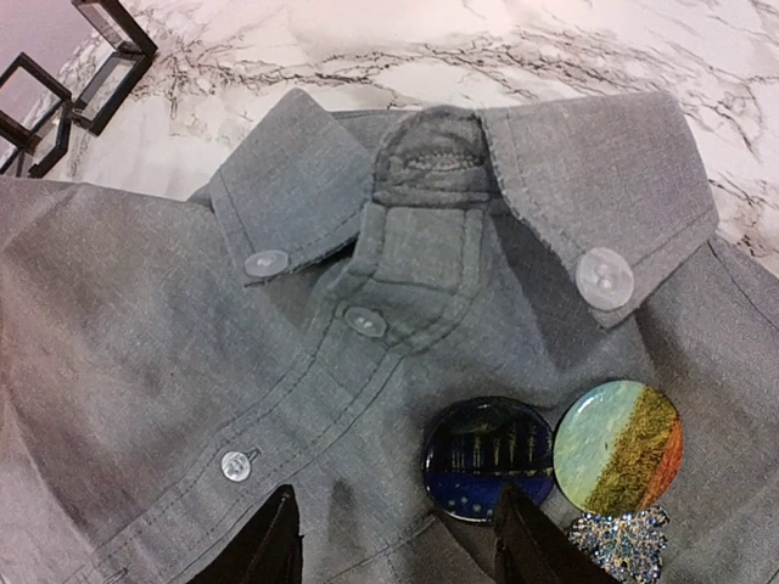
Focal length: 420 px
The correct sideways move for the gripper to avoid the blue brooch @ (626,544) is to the left.
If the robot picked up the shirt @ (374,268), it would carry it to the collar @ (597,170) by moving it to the right in the frame.
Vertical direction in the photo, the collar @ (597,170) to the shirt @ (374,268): down.
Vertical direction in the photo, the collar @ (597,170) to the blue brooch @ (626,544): down.
